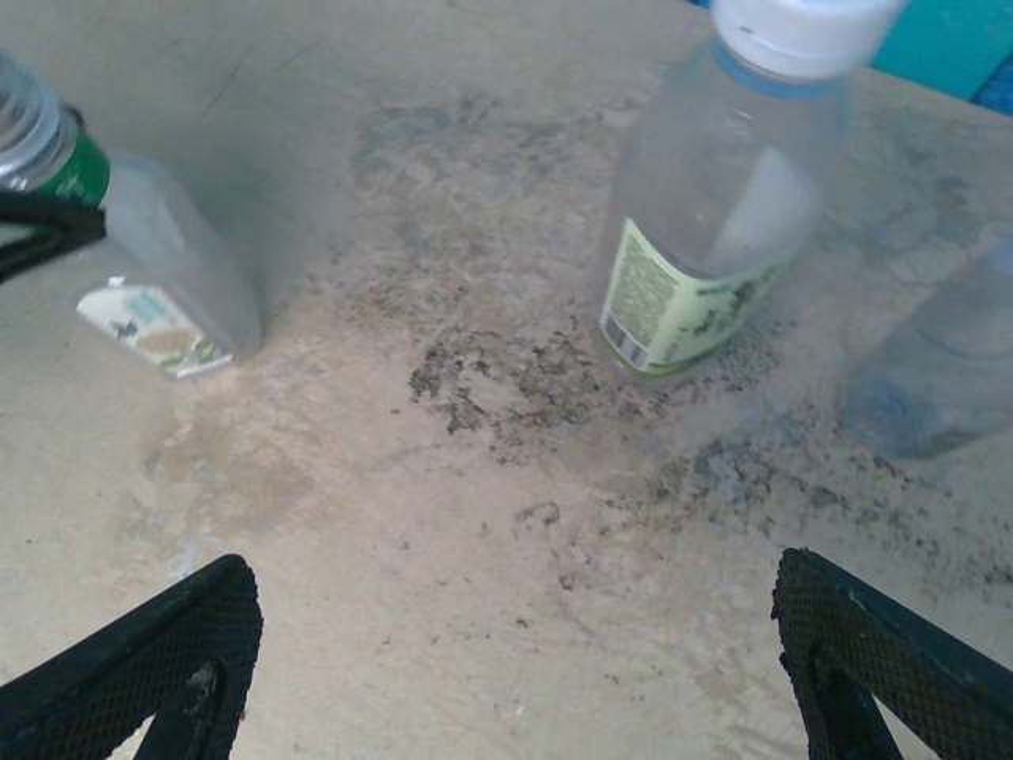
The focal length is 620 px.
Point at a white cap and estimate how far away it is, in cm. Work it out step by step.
Location: (798, 24)
Opposite edges: (722, 41), (882, 41)
Size in pixels = 882 − 722 = 160 px
True size ≈ 3.4 cm
Distance from the camera = focal length × true size ÷ size in pixels = 620 × 3.4 ÷ 160 = 13.2 cm
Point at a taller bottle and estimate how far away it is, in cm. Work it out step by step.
Location: (713, 208)
Opposite edges: (630, 134), (820, 209)
Size in pixels = √((820 − 630)² + (209 − 134)²) = 204 px
True size ≈ 6.3 cm
Distance from the camera = focal length × true size ÷ size in pixels = 620 × 6.3 ÷ 204 = 19.1 cm
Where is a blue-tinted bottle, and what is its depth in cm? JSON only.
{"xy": [950, 349], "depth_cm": 22.4}
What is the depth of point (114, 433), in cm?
30.3
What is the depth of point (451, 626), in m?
0.270
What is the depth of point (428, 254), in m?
0.340
